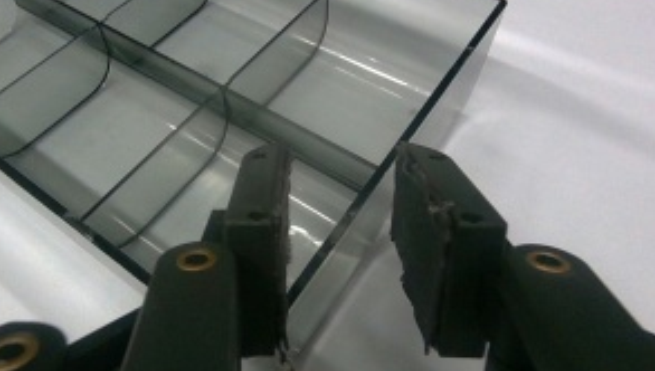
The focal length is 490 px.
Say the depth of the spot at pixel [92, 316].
Approximately 13.4 cm.
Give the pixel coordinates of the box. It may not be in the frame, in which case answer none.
[157, 63]
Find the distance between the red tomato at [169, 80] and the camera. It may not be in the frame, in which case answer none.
none
